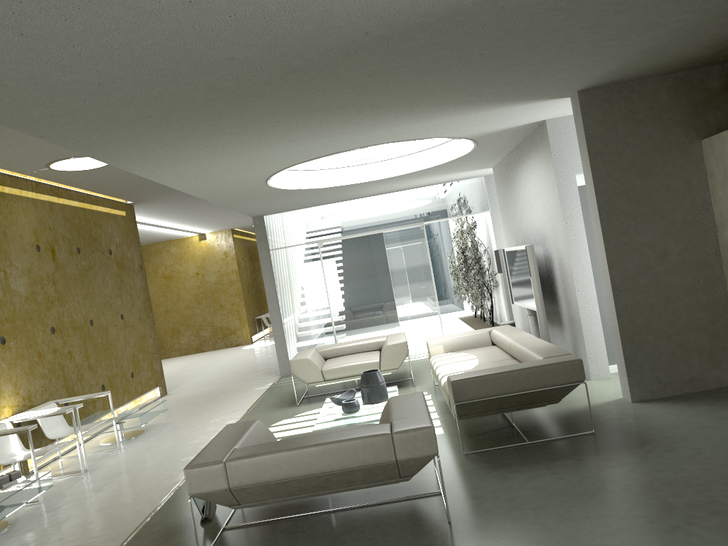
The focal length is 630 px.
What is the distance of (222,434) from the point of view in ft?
14.2

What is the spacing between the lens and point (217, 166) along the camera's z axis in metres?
5.84

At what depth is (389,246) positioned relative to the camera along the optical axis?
10.4 meters

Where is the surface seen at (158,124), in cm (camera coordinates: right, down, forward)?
(-136, -98, 415)

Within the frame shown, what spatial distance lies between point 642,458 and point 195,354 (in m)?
15.1

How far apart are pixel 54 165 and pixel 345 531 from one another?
225 inches

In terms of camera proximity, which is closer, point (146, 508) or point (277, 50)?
point (277, 50)

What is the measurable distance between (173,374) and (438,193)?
722 centimetres

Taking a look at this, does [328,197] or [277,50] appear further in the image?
[328,197]

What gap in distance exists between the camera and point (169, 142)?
468 cm

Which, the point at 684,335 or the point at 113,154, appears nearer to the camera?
the point at 113,154

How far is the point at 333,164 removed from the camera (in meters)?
8.43

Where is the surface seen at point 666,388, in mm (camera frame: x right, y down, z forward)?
(2581, 986, 5379)

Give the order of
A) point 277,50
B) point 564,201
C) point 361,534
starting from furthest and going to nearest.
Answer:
point 564,201, point 361,534, point 277,50

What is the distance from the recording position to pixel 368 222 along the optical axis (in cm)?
1046

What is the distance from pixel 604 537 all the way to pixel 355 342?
218 inches

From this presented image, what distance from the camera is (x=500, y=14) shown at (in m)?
3.27

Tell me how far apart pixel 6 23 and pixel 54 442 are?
19.7 feet

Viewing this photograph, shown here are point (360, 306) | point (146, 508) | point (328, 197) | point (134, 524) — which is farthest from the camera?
point (360, 306)

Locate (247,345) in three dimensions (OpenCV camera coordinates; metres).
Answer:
(-3.21, 2.02, 17.44)

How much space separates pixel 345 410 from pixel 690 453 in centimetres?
297

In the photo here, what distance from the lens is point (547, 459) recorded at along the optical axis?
4.37 m

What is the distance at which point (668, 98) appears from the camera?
211 inches
